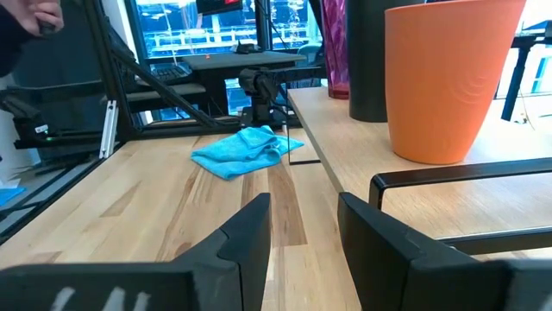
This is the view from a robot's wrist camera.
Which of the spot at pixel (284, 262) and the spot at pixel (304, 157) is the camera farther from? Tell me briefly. That would be the spot at pixel (304, 157).
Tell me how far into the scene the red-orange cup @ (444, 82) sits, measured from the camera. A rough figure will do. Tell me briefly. About 17cm from the camera.
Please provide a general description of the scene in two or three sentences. The view looks past two dark gripper fingers towards a wooden work surface on which a crumpled blue cloth is lying. On the right, an orange container, a dark cylindrical container and a purple object stand on a raised wooden surface. Black framework, part of a person's hand and bright windows are visible in the background.
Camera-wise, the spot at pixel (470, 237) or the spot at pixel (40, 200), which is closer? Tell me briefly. The spot at pixel (470, 237), it seems.
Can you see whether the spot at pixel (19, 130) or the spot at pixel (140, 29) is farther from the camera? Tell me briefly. The spot at pixel (140, 29) is further.
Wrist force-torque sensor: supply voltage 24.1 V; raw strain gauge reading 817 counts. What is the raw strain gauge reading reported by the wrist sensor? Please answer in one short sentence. The raw strain gauge reading is 817 counts.
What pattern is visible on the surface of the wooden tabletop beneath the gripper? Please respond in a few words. Wood grain in joined strips
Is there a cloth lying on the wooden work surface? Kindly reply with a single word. Yes
